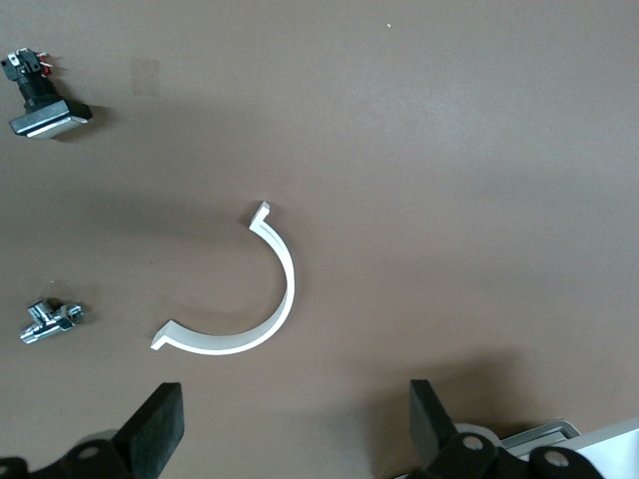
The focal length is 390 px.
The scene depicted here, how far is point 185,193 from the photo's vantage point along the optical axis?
14.64 inches

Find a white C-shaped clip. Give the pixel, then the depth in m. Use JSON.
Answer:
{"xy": [283, 310], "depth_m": 0.409}

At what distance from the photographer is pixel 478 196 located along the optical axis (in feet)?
1.328

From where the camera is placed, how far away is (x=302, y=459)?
0.507m

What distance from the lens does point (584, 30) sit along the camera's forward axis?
0.359 metres

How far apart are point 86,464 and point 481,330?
448 millimetres

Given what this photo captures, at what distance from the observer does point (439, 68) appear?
35.7cm

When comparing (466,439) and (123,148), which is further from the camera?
(123,148)

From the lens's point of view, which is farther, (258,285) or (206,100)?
(258,285)

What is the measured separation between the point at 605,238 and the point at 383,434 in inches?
14.21

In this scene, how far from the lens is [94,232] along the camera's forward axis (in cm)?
37.5

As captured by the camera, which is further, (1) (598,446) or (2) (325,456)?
(2) (325,456)

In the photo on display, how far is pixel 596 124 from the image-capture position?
1.283 ft

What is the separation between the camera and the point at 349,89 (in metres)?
0.355

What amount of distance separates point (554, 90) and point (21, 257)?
0.548m

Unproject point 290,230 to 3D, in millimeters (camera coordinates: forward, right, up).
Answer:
(395, -33, 14)

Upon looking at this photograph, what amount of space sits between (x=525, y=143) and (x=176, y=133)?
0.342 meters

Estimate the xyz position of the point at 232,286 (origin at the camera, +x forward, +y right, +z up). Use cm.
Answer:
(41.1, -9.6, -4.6)
